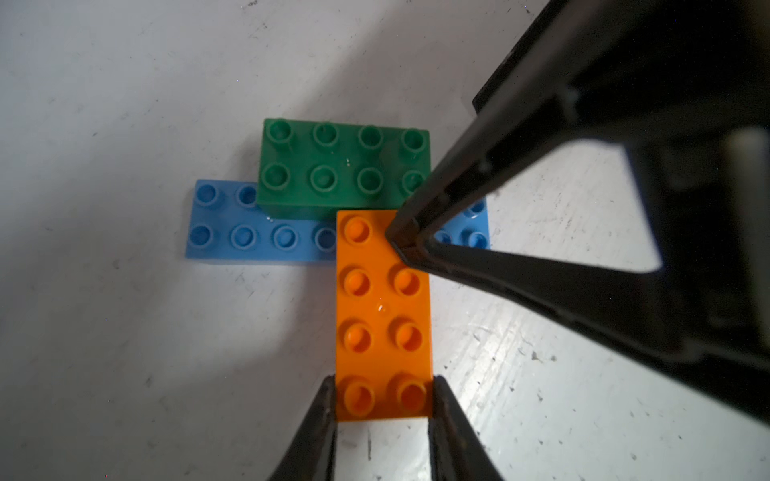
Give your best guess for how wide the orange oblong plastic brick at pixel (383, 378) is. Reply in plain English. The real-world width of the orange oblong plastic brick at pixel (383, 378) is close to 0.031 metres.
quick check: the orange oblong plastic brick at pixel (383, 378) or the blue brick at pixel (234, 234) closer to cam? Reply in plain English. Between the orange oblong plastic brick at pixel (383, 378) and the blue brick at pixel (234, 234), the one closer to the camera is the orange oblong plastic brick.
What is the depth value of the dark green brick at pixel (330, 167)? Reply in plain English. The depth at the dark green brick at pixel (330, 167) is 0.097 metres.
